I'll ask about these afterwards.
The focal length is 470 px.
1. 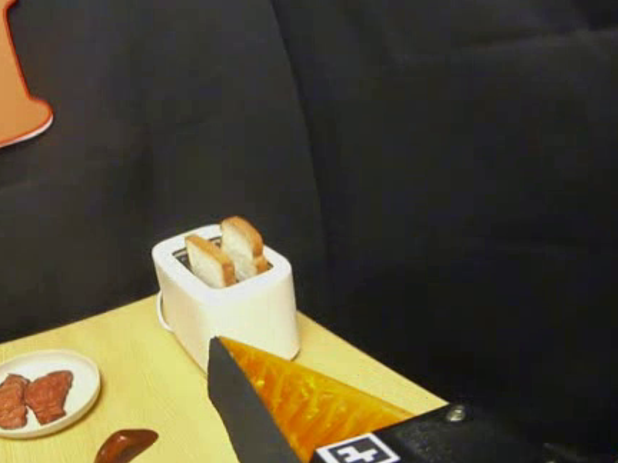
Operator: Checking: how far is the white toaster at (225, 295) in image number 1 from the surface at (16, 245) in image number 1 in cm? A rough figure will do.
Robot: A string stretched from the white toaster at (225, 295) in image number 1 to the surface at (16, 245) in image number 1 would measure 42 cm.
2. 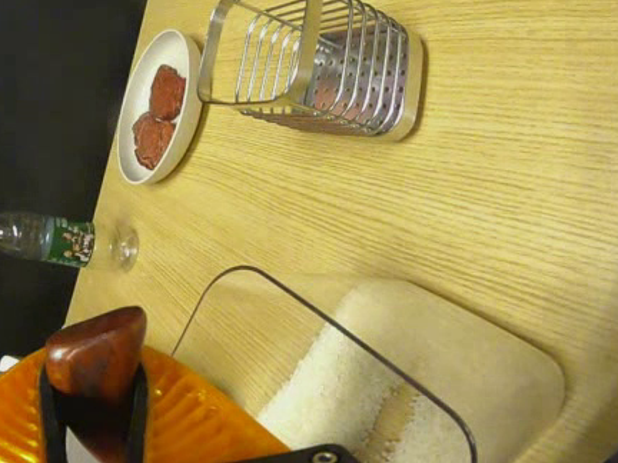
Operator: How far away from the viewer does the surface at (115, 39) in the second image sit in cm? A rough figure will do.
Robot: The surface at (115, 39) in the second image appears at a camera distance of 63 cm.
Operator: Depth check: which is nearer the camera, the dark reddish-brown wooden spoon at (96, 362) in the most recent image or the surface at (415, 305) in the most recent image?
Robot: Weighing the dark reddish-brown wooden spoon at (96, 362) in the most recent image against the surface at (415, 305) in the most recent image for camera distance, the nearer is the dark reddish-brown wooden spoon at (96, 362) in the most recent image.
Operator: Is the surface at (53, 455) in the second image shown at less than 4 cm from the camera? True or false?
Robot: False
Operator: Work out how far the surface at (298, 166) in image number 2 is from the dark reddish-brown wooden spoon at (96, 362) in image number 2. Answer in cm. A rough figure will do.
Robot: The distance from the surface at (298, 166) in image number 2 to the dark reddish-brown wooden spoon at (96, 362) in image number 2 is 28 cm.
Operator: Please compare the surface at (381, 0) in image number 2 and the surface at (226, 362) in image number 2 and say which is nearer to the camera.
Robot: Of the surface at (381, 0) in image number 2 and the surface at (226, 362) in image number 2, the camera is closer to the surface at (381, 0) in image number 2.
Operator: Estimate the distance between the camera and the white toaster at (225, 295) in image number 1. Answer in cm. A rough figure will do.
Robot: Seen from the camera, the white toaster at (225, 295) in image number 1 lies at a depth of 47 cm.
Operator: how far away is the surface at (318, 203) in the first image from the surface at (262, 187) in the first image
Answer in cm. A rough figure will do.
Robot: A string stretched from the surface at (262, 187) in the first image to the surface at (318, 203) in the first image would measure 15 cm.
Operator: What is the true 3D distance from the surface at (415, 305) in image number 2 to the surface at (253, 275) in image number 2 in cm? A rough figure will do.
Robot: Measured in 3D, the distance from the surface at (415, 305) in image number 2 to the surface at (253, 275) in image number 2 is 17 cm.
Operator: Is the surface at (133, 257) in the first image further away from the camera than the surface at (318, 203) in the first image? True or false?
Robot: False
